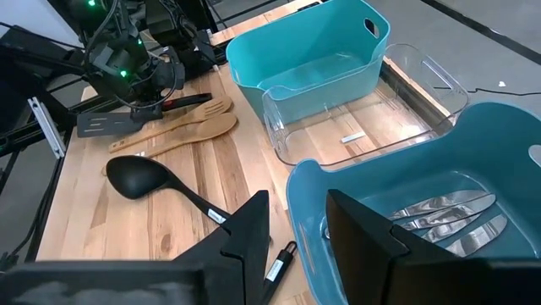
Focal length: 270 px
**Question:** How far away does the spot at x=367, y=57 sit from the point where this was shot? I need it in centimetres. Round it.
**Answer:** 55

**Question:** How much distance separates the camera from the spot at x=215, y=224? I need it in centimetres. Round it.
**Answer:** 44

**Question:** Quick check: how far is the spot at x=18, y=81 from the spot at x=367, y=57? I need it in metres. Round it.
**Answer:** 0.77

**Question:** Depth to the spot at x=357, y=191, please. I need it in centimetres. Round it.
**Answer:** 39

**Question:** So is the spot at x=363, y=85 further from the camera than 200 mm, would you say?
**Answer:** Yes.

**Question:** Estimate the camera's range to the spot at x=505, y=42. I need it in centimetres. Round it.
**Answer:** 166

